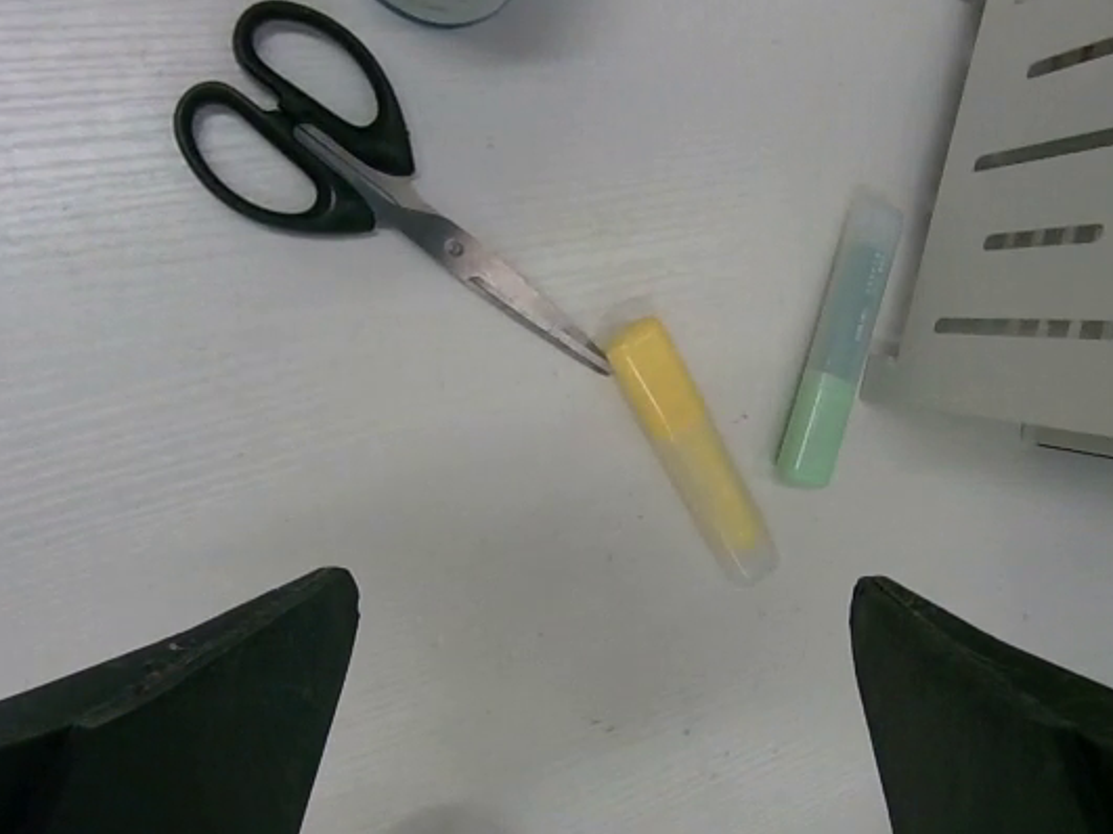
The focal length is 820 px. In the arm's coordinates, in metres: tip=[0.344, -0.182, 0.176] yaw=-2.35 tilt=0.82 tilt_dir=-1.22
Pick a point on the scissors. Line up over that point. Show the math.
Scissors: at (313, 158)
Going straight down, the gripper lands at: (430, 478)
Gap right in the picture: about -0.035 m
Gap up in the picture: about 0.103 m
Picture right, in the arm's axes = (cos(yaw), sin(yaw)) = (cos(-2.35), sin(-2.35)) = (-0.703, -0.711)
Picture up, in the arm's axes = (-sin(yaw), cos(yaw)) = (0.711, -0.703)
Move = gap right * picture right + gap up * picture up = -0.035 * (-0.703, -0.711) + 0.103 * (0.711, -0.703) = (0.098, -0.048) m
New position = tip + move = (0.344, -0.182) + (0.098, -0.048) = (0.442, -0.230) m
Length of the move = sqrt(0.098^2 + (-0.048)^2) = 0.109 m
Already lined up (within 0.02 m)? 0.109 >= 0.02, so no
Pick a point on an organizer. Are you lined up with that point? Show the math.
Organizer: at (1099, 210)
Going straight down, the gripper lands at: (430, 478)
Gap right in the picture: about 0.193 m
Gap up in the picture: about 0.089 m
Picture right, in the arm's axes = (cos(yaw), sin(yaw)) = (cos(-2.35), sin(-2.35)) = (-0.703, -0.711)
Picture up, in the arm's axes = (-sin(yaw), cos(yaw)) = (0.711, -0.703)
Move = gap right * picture right + gap up * picture up = 0.193 * (-0.703, -0.711) + 0.089 * (0.711, -0.703) = (-0.072, -0.200) m
New position = tip + move = (0.344, -0.182) + (-0.072, -0.200) = (0.272, -0.382) m
Length of the move = sqrt((-0.072)^2 + (-0.200)^2) = 0.213 m
Lined up (within 0.02 m)? 0.213 >= 0.02, so no
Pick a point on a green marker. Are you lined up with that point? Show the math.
Green marker: at (837, 346)
Going straight down, the gripper lands at: (430, 478)
Gap right in the picture: about 0.159 m
Gap up in the picture: about 0.047 m
Picture right, in the arm's axes = (cos(yaw), sin(yaw)) = (cos(-2.35), sin(-2.35)) = (-0.703, -0.711)
Picture up, in the arm's axes = (-sin(yaw), cos(yaw)) = (0.711, -0.703)
Move = gap right * picture right + gap up * picture up = 0.159 * (-0.703, -0.711) + 0.047 * (0.711, -0.703) = (-0.078, -0.146) m
New position = tip + move = (0.344, -0.182) + (-0.078, -0.146) = (0.266, -0.328) m
Length of the move = sqrt((-0.078)^2 + (-0.146)^2) = 0.166 m
Lined up (within 0.02 m)? 0.166 >= 0.02, so no
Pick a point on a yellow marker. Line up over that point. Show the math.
Yellow marker: at (690, 447)
Going straight down, the gripper lands at: (430, 478)
Gap right in the picture: about 0.094 m
Gap up in the picture: about 0.010 m
Picture right, in the arm's axes = (cos(yaw), sin(yaw)) = (cos(-2.35), sin(-2.35)) = (-0.703, -0.711)
Picture up, in the arm's axes = (-sin(yaw), cos(yaw)) = (0.711, -0.703)
Move = gap right * picture right + gap up * picture up = 0.094 * (-0.703, -0.711) + 0.010 * (0.711, -0.703) = (-0.059, -0.074) m
New position = tip + move = (0.344, -0.182) + (-0.059, -0.074) = (0.285, -0.256) m
Length of the move = sqrt((-0.059)^2 + (-0.074)^2) = 0.095 m
Already lined up (within 0.02 m)? 0.095 >= 0.02, so no
